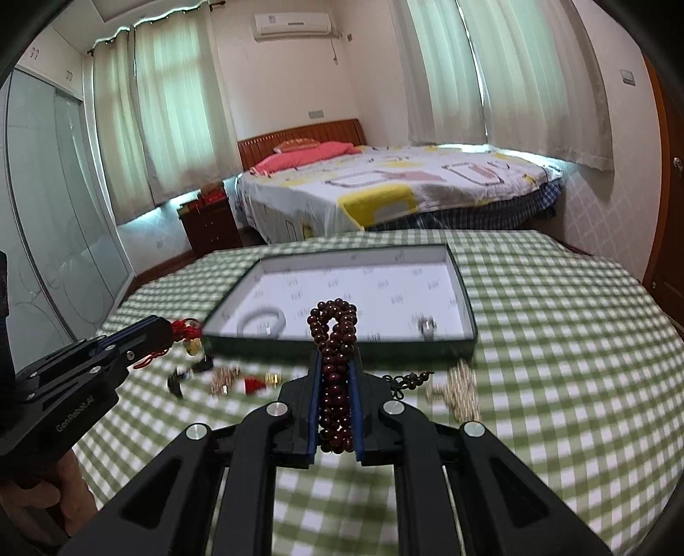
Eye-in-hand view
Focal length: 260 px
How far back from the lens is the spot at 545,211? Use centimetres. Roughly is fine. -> Looks like 119 centimetres.
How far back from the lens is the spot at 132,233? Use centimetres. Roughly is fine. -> Looks like 201 centimetres.
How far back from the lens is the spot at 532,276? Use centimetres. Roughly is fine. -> Looks like 32 centimetres.
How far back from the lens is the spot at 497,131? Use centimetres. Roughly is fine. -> Looks like 120 centimetres.
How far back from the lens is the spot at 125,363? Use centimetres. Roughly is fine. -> Looks like 11 centimetres.
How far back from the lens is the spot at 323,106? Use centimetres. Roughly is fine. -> Looks like 234 centimetres.
